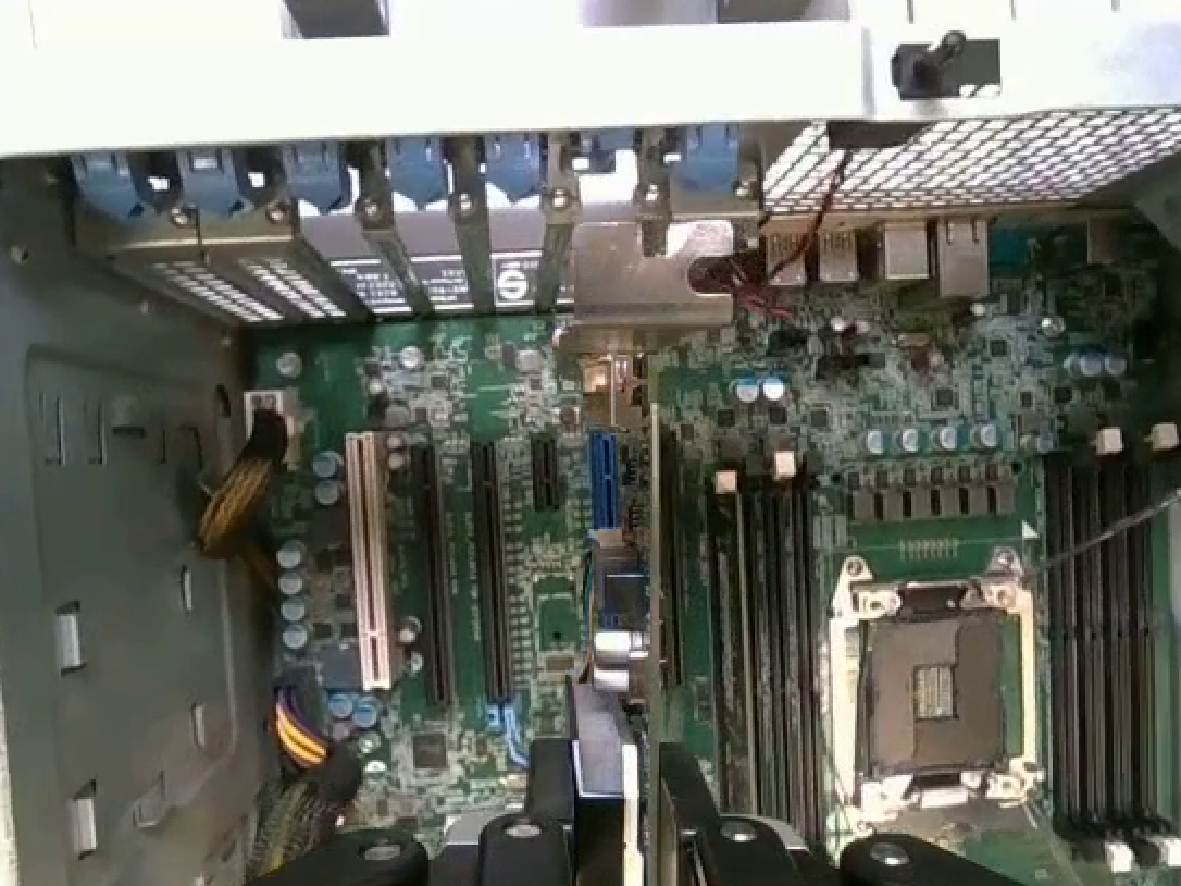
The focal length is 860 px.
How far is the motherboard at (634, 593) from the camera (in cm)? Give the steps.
Real size ≈ 31.8 cm
Endpoints: (275, 601), (1164, 583)
Size in the image = √((1164 - 275)² + (601 - 583)²) = 889 px
Depth = focal length · real size / size in the image = 860 · 31.8 / 889 = 30.8 cm
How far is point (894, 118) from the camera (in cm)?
14.9
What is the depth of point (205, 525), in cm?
22.9
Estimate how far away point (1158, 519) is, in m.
0.31
